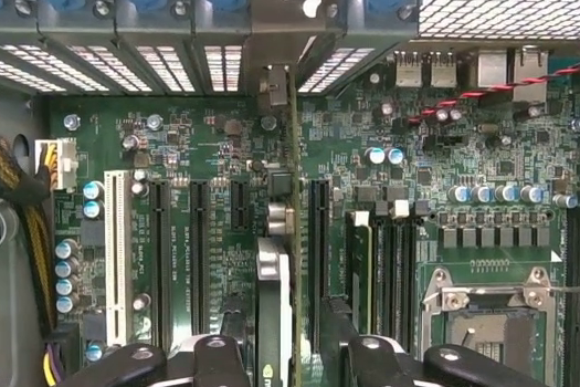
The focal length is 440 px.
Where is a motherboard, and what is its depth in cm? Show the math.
Position in the image: (434, 219)
Opposite edges: (56, 256), (568, 235)
Size in pixels = sqrt((568 - 56)**2 + (256 - 235)**2) = 512 px
Physical size ~ 27.3 cm
Distance from the camera = focal length * physical size / size in pixels = 440 * 27.3 / 512 = 23.5 cm
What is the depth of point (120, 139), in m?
0.222
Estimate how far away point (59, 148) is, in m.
0.198
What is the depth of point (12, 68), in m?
0.157
